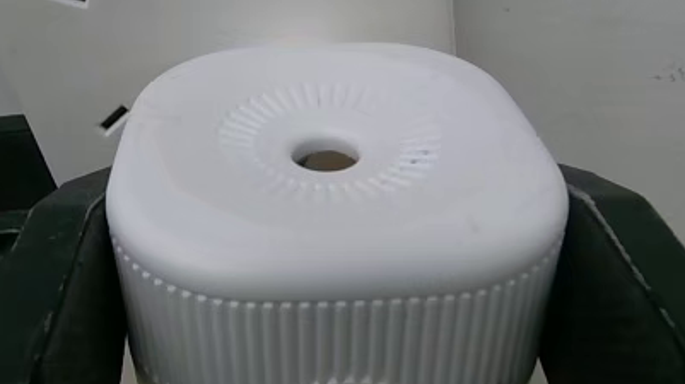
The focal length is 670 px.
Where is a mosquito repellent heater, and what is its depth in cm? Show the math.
Pixel: (337, 219)
Edges: (121, 284), (554, 268)
Apparent size = √((554 − 121)² + (284 − 268)²) = 433 px
Actual size ≈ 4.8 cm
Depth = focal length × actual size / apparent size = 670 × 4.8 / 433 = 7.4 cm
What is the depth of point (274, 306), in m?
0.07
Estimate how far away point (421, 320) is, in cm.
6.7
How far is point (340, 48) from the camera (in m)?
0.10
